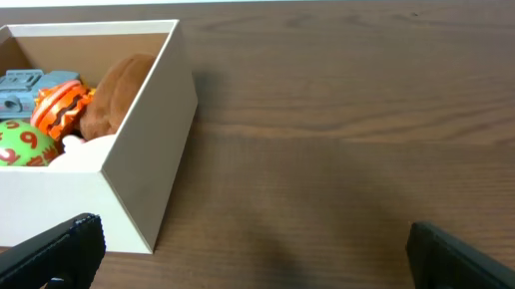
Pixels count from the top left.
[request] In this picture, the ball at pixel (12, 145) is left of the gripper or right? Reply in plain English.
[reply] Measured against the claw, the ball at pixel (12, 145) lies left.
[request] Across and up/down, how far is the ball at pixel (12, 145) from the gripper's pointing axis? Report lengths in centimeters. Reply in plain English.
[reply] Aligning the claw with the ball at pixel (12, 145) in the tool frame takes 19.9 centimetres left and 5.4 centimetres down.
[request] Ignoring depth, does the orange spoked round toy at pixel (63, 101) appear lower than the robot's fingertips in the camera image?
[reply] No.
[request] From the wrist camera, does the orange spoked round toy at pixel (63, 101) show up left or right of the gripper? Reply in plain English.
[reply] The side of the gripper that the orange spoked round toy at pixel (63, 101) is on is the left.
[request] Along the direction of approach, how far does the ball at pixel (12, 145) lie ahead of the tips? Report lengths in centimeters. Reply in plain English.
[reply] Along the gripper's pointing direction, the ball at pixel (12, 145) lies ahead of the fingertips by 16.0 centimetres.
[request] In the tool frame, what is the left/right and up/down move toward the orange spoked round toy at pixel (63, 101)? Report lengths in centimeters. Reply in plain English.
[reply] The in-plane displacement from the gripper axis to the orange spoked round toy at pixel (63, 101) amounts to 16.0 centimetres left and 2.3 centimetres down.
